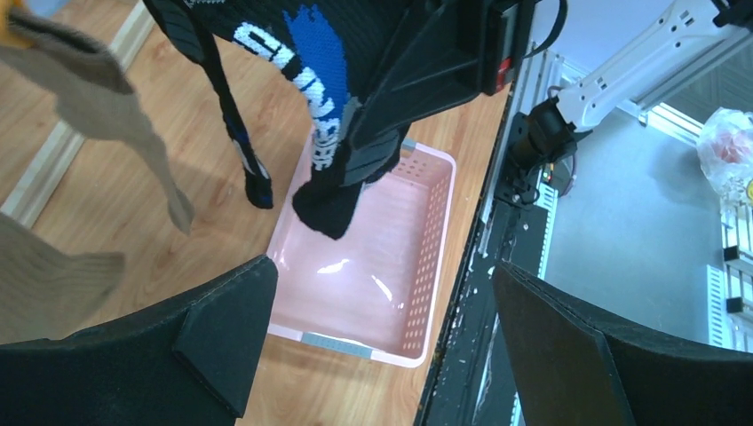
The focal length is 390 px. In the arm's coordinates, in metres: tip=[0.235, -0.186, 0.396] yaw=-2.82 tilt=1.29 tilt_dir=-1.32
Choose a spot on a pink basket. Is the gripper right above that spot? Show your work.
Pink basket: pixel (359, 281)
Spot straight below the gripper: (319, 339)
Offset right in the image ≈ 0.055 m
Offset up in the image ≈ 0.088 m
Image right, in the arm's axes = (cos(yaw), sin(yaw)) = (cos(-2.82), sin(-2.82)) = (-0.949, -0.316)
Image up, in the arm's axes = (-sin(yaw), cos(yaw)) = (0.316, -0.949)
Move = offset right × image right + offset up × image up = 0.055 × (-0.949, -0.316) + 0.088 × (0.316, -0.949) = (-0.024, -0.101) m
New position = tip + move = (0.235, -0.186) + (-0.024, -0.101) = (0.211, -0.287) m
Length of the move = √((-0.024)² + (-0.101)²) = 0.104 m
Lined up (within 0.02 m)? 0.104 ≥ 0.02, so no
